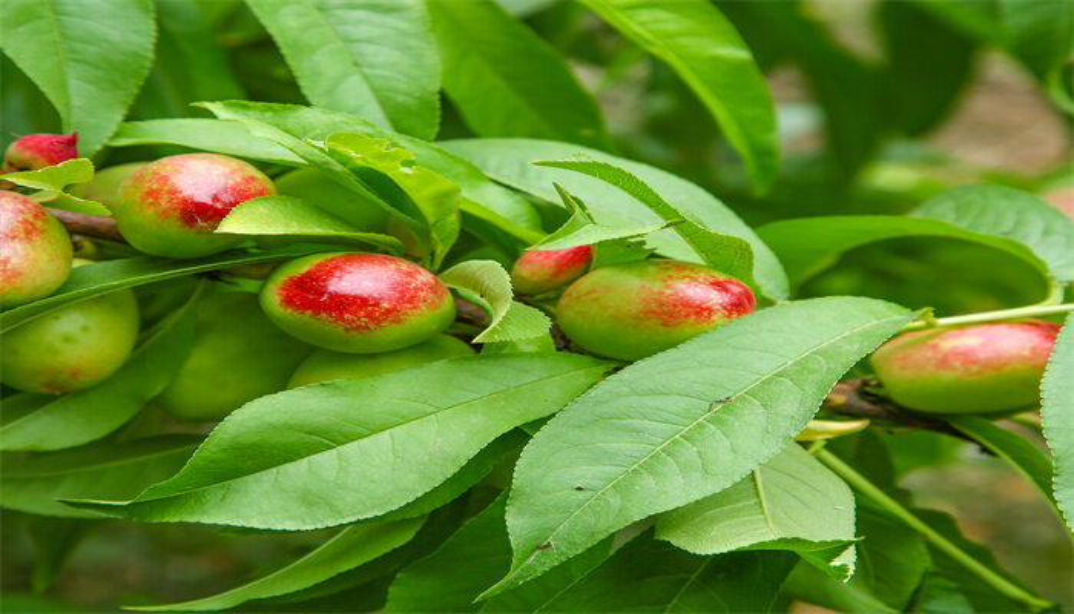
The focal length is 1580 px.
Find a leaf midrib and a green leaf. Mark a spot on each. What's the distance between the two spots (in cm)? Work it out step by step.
Leaf midrib: at (375, 433), depth ≈ 32.8 cm
Green leaf: at (358, 442), depth ≈ 32.6 cm
Offset across the image ≈ 0.4 cm
Depth offset = 32.8 - 32.6 = 0.2 cm
Distance = √(offset across the image² + depth offset²) = √(0.4² + 0.2²) = 0.4 cm
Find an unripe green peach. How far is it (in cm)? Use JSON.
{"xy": [648, 306], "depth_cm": 33.8}
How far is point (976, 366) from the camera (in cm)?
35.8
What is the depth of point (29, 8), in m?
0.367
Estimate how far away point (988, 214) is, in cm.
41.8
